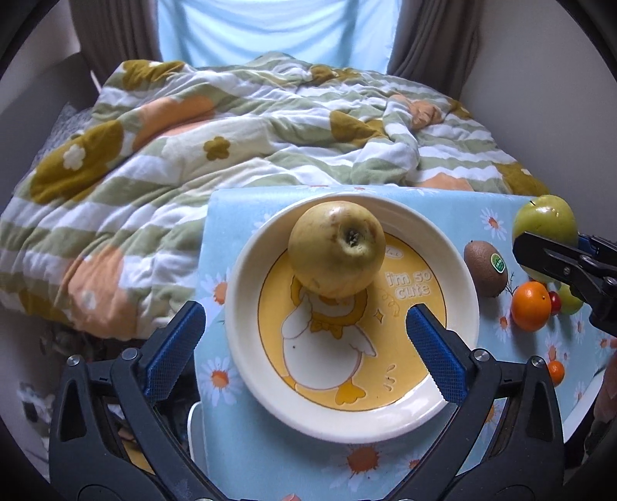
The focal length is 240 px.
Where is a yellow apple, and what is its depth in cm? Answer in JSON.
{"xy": [337, 242], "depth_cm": 14.4}
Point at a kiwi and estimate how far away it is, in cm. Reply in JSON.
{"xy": [485, 263], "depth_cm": 18.3}
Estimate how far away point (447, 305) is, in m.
0.179
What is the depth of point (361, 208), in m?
0.160
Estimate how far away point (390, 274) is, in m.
0.198
